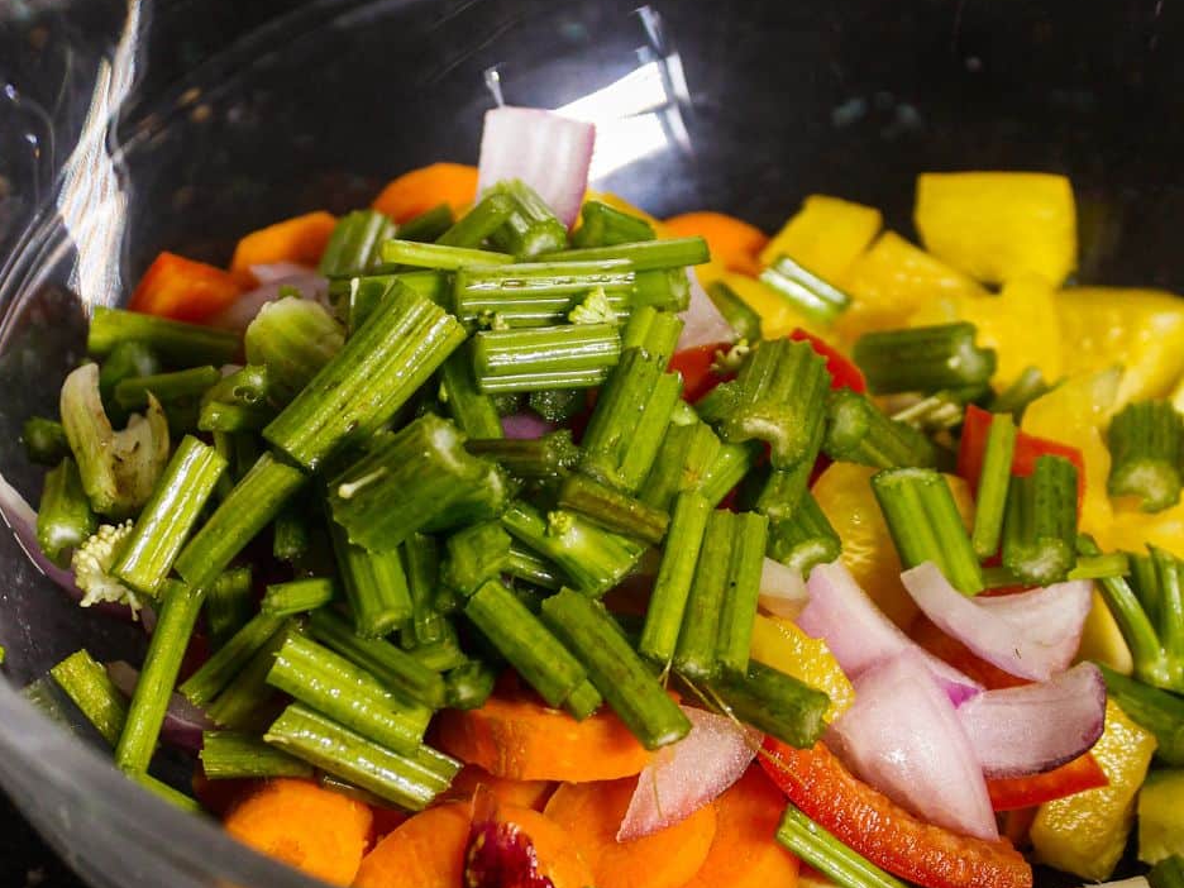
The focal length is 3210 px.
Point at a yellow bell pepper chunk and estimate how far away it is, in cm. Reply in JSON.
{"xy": [1098, 811], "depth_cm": 38.1}
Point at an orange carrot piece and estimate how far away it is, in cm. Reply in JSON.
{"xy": [542, 740], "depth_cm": 36.3}
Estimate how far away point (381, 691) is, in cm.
36.5
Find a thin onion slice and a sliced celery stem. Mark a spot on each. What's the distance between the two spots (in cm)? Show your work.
Thin onion slice: pixel (1007, 621), depth ≈ 38.7 cm
Sliced celery stem: pixel (364, 378), depth ≈ 37.4 cm
Gap across the image ≈ 8.2 cm
Depth gap = 38.7 - 37.4 = 1.3 cm
Straight-line distance = √(gap across the image² + depth gap²) = √(8.2² + 1.3²) = 8.3 cm
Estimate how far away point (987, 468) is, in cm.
39.9
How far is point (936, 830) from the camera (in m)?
0.371
